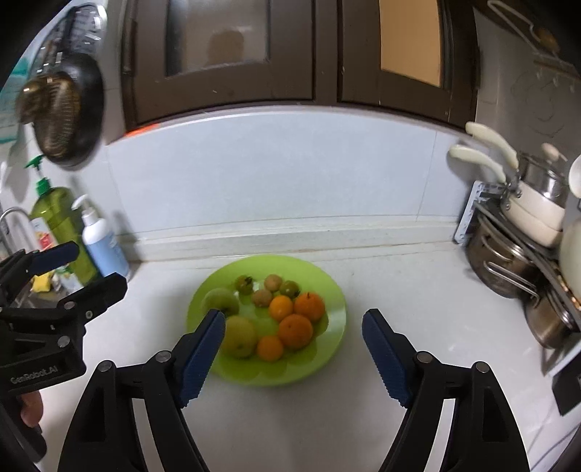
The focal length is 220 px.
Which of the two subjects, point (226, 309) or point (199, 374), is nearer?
point (199, 374)

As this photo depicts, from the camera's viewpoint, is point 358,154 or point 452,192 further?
point 452,192

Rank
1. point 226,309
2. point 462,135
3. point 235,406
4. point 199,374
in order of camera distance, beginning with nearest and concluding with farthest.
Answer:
point 199,374, point 235,406, point 226,309, point 462,135

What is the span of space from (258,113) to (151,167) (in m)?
0.199

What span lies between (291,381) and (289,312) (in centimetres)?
9.2

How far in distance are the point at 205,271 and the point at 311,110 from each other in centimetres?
32.6

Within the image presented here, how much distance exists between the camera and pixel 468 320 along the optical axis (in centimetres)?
28.1

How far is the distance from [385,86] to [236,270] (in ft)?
1.428

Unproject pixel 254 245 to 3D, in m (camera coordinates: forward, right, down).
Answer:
(0.408, -0.072, -0.009)

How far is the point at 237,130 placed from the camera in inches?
11.58

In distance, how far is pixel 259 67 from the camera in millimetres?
284

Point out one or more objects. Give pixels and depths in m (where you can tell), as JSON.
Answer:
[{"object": "dark pan", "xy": [91, 109]}, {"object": "lime-green plate", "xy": [334, 291], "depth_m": 0.322}]

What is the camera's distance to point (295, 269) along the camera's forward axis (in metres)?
0.364

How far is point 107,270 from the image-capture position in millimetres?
307

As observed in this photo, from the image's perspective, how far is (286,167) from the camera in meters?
0.341

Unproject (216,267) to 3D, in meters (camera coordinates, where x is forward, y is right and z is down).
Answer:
(0.392, -0.141, 0.030)

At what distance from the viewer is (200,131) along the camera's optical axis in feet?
0.936

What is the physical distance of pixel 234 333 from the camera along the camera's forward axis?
233 millimetres
